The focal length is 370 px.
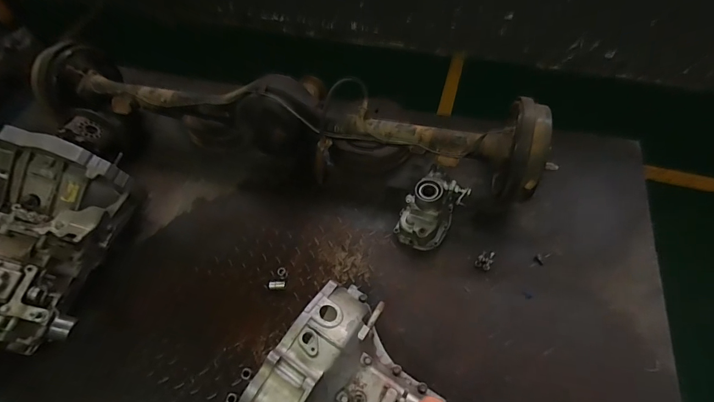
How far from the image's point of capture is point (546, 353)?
2.673 ft

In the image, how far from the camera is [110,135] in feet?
3.527

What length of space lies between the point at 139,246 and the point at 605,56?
2.560 metres

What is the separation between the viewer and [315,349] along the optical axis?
59.1 cm

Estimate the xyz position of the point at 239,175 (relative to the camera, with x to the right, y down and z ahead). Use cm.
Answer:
(-35.6, -7.9, 113.9)

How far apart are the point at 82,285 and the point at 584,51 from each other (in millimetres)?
2625

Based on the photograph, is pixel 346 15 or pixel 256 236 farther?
pixel 346 15

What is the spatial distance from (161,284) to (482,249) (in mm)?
821

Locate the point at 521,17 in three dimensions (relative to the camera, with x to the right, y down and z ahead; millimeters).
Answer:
(936, -1040, 2130)

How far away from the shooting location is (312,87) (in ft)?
3.841

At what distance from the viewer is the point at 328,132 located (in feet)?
3.274

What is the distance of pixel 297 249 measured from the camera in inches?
38.99

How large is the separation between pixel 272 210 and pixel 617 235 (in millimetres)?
902

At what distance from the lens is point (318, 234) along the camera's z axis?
101.3cm

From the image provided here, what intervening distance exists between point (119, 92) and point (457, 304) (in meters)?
1.084

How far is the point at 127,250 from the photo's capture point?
0.993 meters

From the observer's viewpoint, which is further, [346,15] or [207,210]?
[346,15]

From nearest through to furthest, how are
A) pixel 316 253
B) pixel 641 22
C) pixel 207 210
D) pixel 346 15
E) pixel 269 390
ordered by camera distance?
pixel 269 390 → pixel 316 253 → pixel 207 210 → pixel 641 22 → pixel 346 15

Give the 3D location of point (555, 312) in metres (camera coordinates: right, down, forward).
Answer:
(0.458, 0.258, 0.866)

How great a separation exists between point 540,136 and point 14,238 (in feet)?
3.794

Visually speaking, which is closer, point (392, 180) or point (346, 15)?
point (392, 180)

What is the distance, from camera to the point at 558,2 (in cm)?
205.2

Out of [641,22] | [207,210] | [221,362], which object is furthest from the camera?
[641,22]
